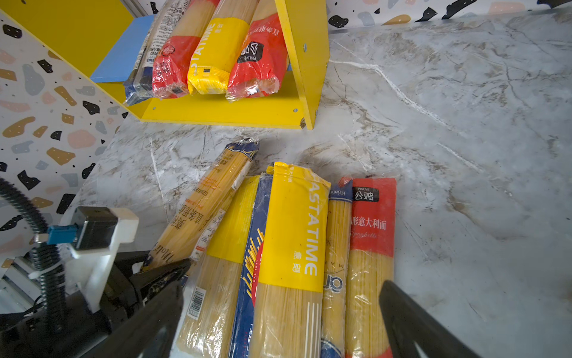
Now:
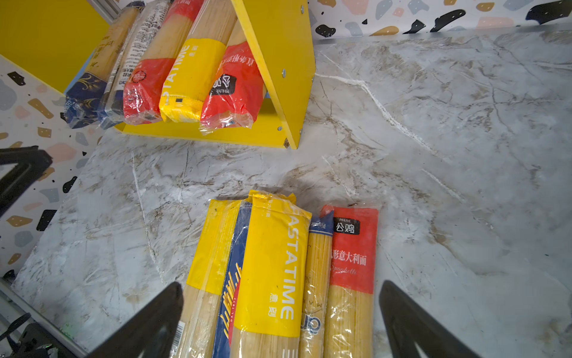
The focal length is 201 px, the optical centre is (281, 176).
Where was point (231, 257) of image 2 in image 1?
[253, 224]
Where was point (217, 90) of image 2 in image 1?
[244, 57]
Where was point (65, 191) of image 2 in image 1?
[84, 176]
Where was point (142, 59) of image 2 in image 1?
[170, 36]
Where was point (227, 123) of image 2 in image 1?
[252, 91]
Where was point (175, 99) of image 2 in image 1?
[203, 70]
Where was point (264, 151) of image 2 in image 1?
[280, 132]
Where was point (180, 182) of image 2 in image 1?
[198, 163]
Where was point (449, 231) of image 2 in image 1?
[467, 199]
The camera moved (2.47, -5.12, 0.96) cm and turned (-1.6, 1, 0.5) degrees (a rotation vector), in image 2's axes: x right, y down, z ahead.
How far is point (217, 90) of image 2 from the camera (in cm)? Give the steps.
Same point in image 1: (244, 57)
Lens distortion: small, but non-square pixels can throw off triangulation
Estimated depth ≈ 23.7 cm
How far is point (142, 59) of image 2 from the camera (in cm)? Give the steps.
Same point in image 1: (170, 36)
Lens distortion: small, but non-square pixels can throw off triangulation
Estimated depth ≈ 29.8 cm
